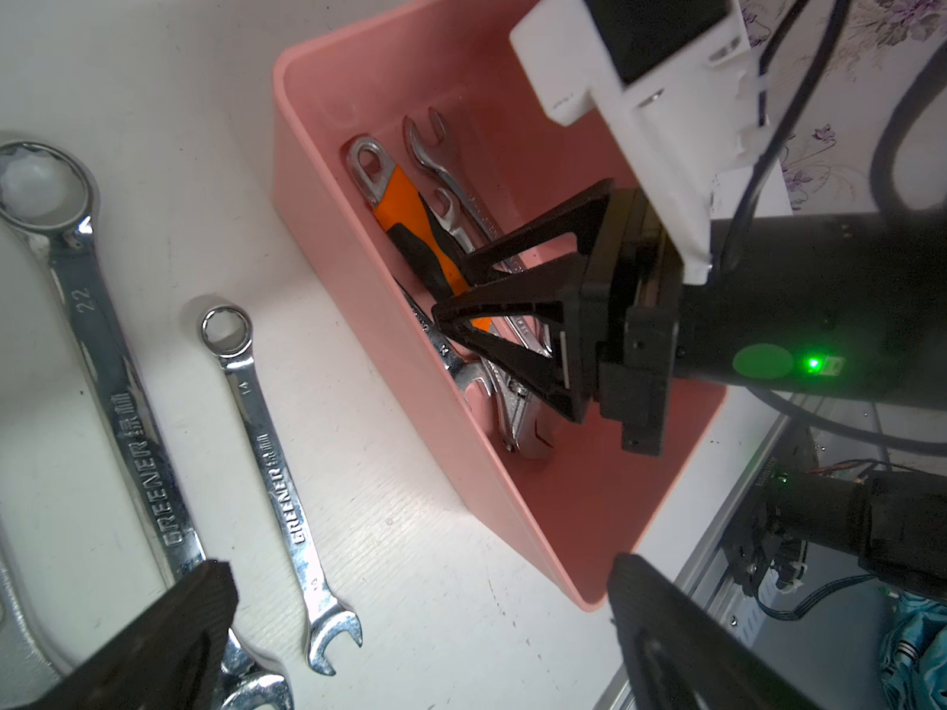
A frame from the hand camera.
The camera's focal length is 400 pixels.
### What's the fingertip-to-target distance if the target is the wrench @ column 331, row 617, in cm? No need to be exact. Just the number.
14

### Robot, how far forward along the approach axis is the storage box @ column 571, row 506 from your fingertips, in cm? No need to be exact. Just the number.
10

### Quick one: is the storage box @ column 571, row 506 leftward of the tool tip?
nope

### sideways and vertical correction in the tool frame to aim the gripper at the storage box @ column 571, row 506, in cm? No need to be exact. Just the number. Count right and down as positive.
8, 8

